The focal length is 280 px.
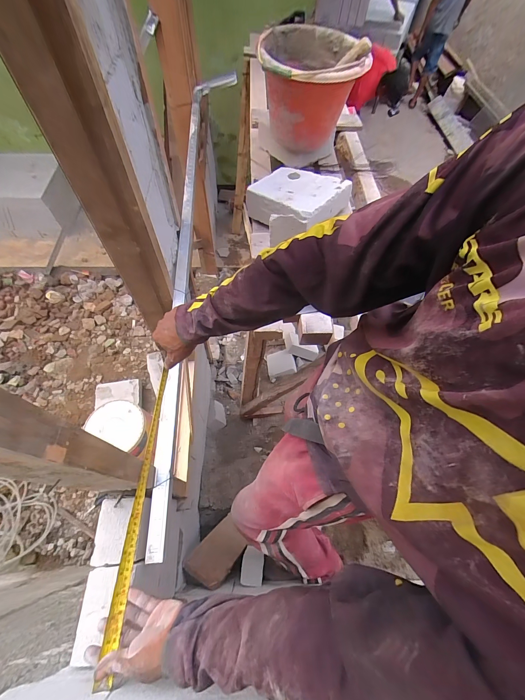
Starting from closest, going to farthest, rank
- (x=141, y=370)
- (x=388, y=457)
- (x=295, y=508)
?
(x=388, y=457) < (x=295, y=508) < (x=141, y=370)

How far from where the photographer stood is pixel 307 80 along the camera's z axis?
0.666 meters

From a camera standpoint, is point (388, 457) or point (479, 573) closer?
point (479, 573)

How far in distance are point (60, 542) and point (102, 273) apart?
1968mm

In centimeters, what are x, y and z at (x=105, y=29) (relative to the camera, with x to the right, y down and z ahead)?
(-26.1, -53.4, 46.9)

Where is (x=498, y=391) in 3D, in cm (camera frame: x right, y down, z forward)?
(15.2, 2.7, 18.2)

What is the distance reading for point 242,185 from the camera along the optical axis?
2.269 meters

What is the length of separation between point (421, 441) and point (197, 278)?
230.0cm

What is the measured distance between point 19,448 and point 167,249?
0.713m

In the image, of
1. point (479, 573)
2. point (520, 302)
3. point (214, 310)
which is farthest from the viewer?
point (214, 310)

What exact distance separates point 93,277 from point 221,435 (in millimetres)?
1873

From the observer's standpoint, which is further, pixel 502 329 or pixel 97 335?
pixel 97 335

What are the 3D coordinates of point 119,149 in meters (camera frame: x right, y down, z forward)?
(-0.229, -0.322, 0.454)

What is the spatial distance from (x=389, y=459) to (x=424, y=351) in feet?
0.425

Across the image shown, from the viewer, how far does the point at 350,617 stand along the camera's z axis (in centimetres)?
26.3

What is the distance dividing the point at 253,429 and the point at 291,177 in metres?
1.137

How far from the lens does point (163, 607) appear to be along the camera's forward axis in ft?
1.335

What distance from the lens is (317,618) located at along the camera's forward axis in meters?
0.293

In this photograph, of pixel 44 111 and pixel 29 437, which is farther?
pixel 44 111

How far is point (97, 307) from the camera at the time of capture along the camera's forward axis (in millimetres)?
2243

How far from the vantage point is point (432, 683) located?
20.1 cm

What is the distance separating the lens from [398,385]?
28.3 centimetres

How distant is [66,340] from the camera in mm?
2052
